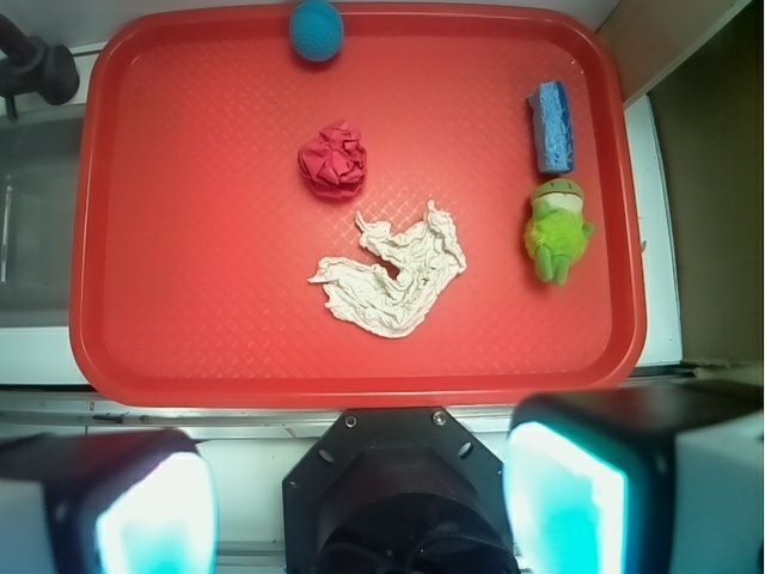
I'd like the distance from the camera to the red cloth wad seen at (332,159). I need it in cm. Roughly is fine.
That's 30 centimeters.
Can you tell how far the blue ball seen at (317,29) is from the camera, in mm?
Looks like 300 millimeters.
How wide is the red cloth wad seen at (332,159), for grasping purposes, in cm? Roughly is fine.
I'd say 5 centimeters.
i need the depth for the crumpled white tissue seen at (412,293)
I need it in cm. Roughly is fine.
Somewhere near 31 centimeters.
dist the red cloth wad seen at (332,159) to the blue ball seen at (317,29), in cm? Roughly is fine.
Straight line: 11 centimeters.
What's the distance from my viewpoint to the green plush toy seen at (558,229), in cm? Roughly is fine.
Depth: 29 centimeters.
